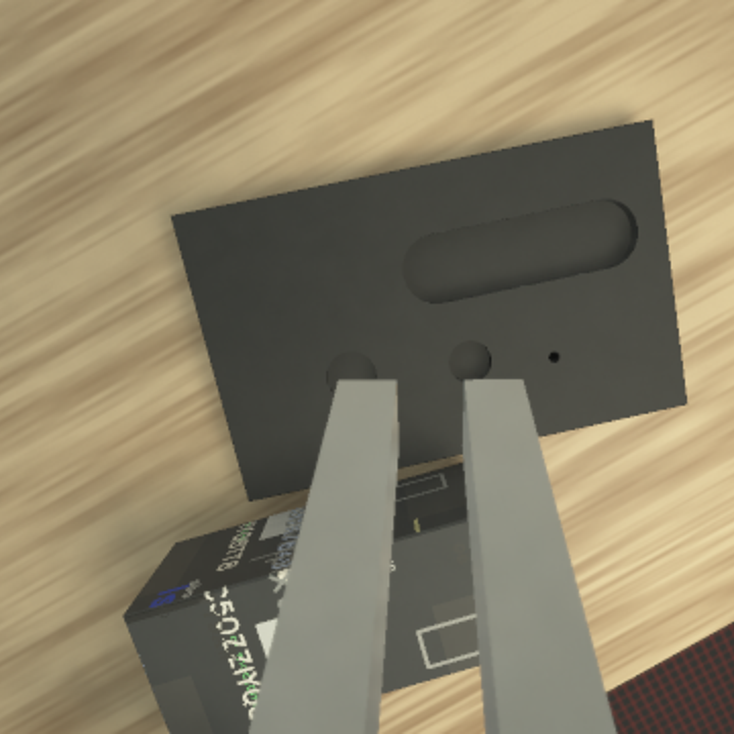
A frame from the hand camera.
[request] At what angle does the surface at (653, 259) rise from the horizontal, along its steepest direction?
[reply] 0°
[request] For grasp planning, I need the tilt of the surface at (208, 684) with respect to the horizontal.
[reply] 0°
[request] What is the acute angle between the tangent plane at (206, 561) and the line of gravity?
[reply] 0°
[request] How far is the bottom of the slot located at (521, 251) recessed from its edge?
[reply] 0.6 centimeters
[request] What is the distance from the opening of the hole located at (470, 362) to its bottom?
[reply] 0.5 centimeters
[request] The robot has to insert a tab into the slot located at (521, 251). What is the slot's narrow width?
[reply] 2.5 centimeters
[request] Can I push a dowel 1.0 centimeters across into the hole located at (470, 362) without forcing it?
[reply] Yep
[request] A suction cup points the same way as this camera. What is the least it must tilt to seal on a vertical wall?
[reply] 80°
